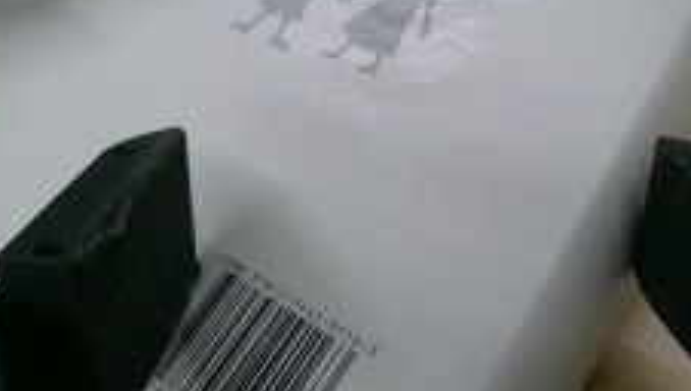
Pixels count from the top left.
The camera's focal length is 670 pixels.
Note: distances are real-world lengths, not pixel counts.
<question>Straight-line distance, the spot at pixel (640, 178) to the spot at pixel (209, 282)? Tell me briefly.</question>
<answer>Around 6.4 cm.</answer>
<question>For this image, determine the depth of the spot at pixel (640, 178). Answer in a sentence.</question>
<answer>I'd estimate 9.3 cm.</answer>
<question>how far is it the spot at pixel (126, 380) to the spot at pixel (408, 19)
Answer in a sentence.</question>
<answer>It comes to 7.1 cm.</answer>
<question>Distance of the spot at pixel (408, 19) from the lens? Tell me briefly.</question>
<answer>11.2 cm, roughly.</answer>
